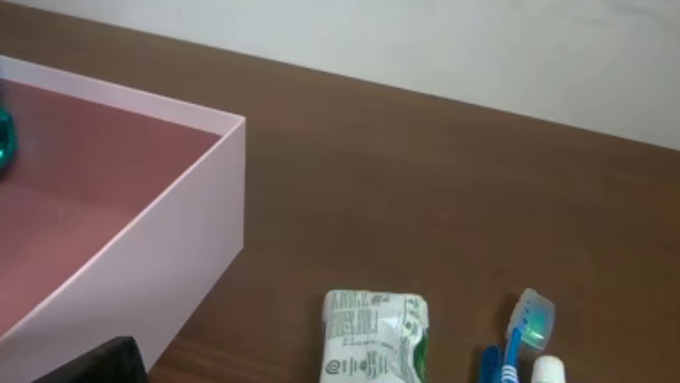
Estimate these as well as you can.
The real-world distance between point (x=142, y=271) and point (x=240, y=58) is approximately 42.9 centimetres.
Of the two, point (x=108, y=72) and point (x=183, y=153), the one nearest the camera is point (x=183, y=153).
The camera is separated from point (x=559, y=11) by 54.0 centimetres.
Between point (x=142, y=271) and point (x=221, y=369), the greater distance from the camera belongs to point (x=221, y=369).
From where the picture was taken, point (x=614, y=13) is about 52.7 centimetres away.
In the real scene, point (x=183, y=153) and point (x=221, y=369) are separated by 13.3 centimetres, point to point.
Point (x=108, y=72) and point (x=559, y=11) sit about 43.9 centimetres from each other.
